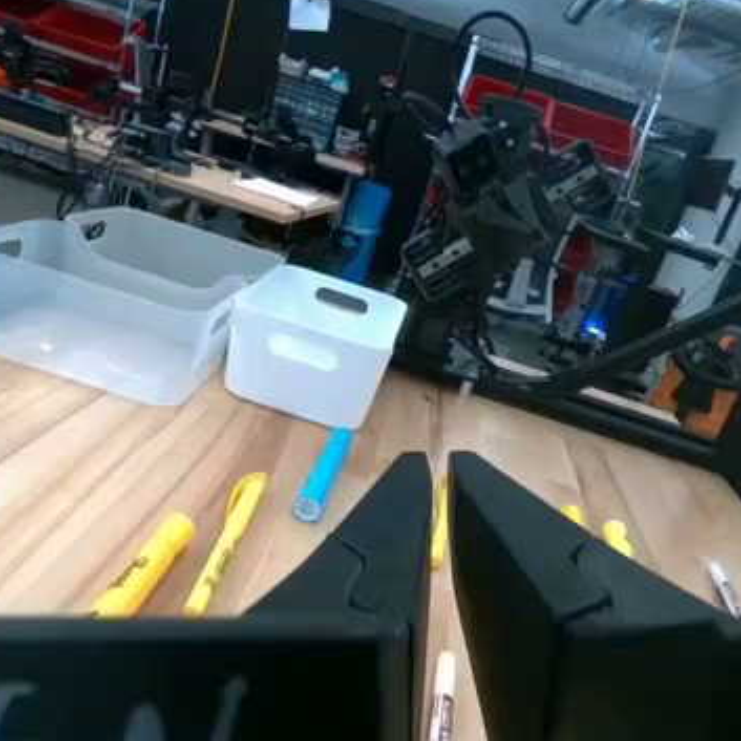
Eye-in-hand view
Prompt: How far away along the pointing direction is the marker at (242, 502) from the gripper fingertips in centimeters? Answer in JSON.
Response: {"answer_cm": 26.6}

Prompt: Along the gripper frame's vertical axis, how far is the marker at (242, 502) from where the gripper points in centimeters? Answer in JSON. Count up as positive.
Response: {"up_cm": -16.3}

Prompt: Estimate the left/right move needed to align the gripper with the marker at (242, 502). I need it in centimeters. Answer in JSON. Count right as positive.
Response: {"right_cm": -9.6}

